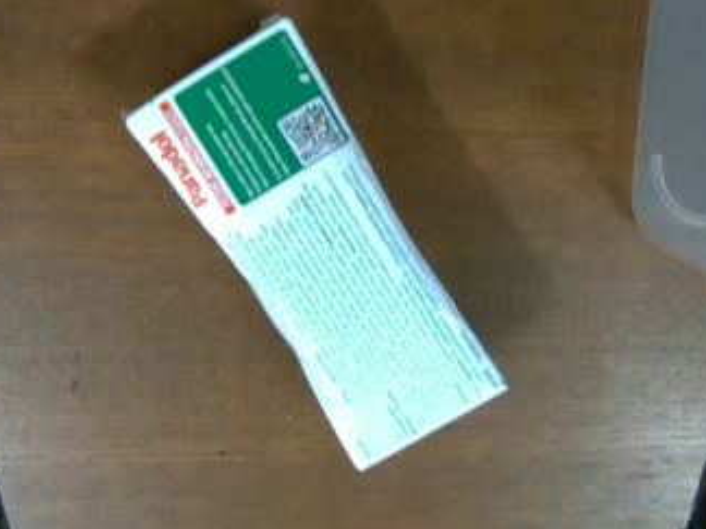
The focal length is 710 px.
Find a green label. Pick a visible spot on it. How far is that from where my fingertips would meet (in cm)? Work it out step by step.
Where the fingertips would meet: pixel (348, 503), depth ≈ 9.5 cm
Green label: pixel (258, 112), depth ≈ 18.5 cm
Ahead = object depth - fingertip depth = 18.5 - 9.5 = 9.0 cm
Right of the fingertips ≈ -2.4 cm
Down from the fingertips ≈ -7.1 cm
Total distance = √(ahead² + right² + down²) = √(9.0² + (-2.4)² + (-7.1)²) = 11.7 cm
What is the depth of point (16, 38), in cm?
20.4
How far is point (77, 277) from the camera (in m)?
0.220
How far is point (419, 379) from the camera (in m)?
0.202
